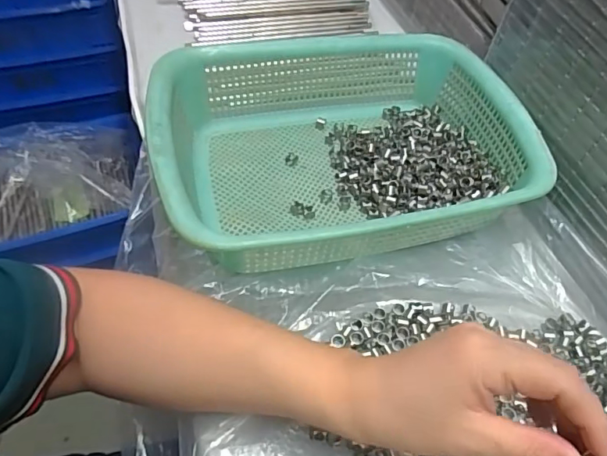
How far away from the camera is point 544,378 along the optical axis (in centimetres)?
20.0

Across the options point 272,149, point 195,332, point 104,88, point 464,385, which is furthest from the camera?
point 104,88

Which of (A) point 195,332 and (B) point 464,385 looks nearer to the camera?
(B) point 464,385

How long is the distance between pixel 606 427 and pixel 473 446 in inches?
2.31

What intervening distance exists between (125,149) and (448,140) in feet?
2.687

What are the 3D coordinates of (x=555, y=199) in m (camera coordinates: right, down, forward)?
(0.215, -0.024, 0.383)

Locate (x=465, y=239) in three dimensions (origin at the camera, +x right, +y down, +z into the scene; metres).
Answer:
(0.141, 0.010, 0.398)

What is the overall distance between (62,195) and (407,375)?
926mm

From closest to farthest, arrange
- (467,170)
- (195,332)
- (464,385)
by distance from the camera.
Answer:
(464,385), (195,332), (467,170)

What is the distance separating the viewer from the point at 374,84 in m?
0.482

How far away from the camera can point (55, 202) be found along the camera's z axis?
995mm

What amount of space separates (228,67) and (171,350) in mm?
252

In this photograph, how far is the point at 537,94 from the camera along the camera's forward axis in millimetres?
380

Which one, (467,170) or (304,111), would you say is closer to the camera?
(467,170)

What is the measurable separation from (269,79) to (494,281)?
0.275 meters

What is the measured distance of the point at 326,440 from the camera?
0.304 m

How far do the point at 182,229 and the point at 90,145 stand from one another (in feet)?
2.811

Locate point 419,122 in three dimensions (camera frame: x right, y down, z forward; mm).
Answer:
(119, -107, 473)

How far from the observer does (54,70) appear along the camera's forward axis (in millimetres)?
1116

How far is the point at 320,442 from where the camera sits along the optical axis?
0.303m

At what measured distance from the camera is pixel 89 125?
1.104 meters

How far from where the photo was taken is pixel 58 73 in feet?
3.688

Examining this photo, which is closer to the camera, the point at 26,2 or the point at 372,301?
the point at 372,301
